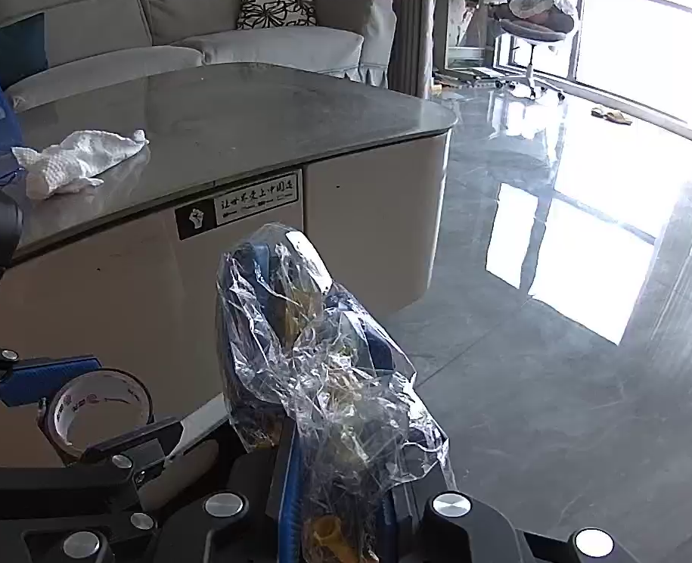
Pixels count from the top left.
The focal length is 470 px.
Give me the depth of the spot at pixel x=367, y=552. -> 92 mm
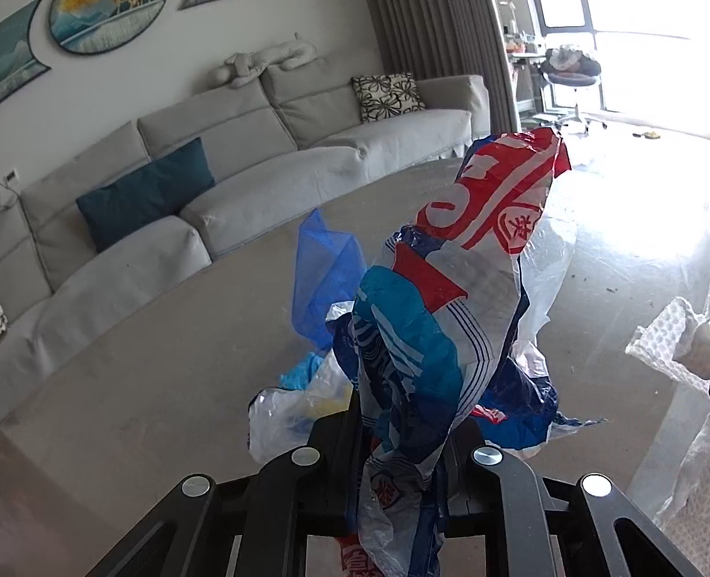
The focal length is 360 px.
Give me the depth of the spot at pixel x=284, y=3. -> 1742 mm
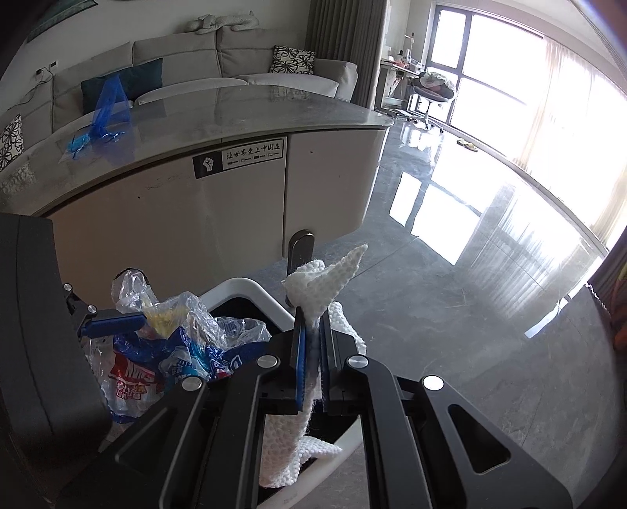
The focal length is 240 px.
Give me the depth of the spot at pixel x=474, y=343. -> 518 mm
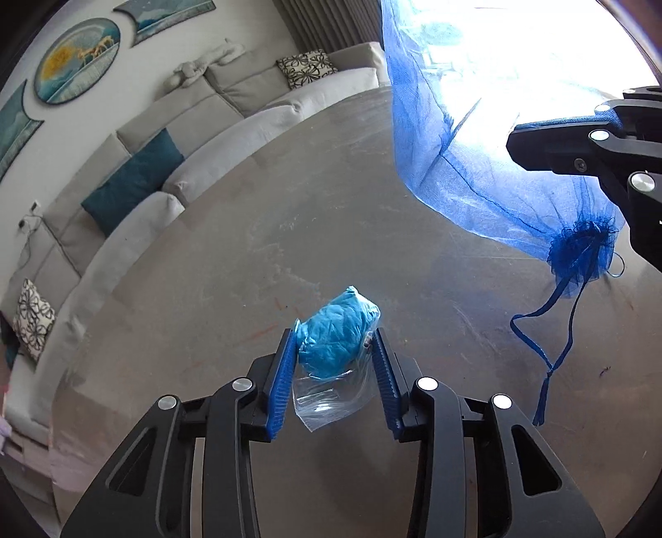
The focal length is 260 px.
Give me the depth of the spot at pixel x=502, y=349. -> 106 mm
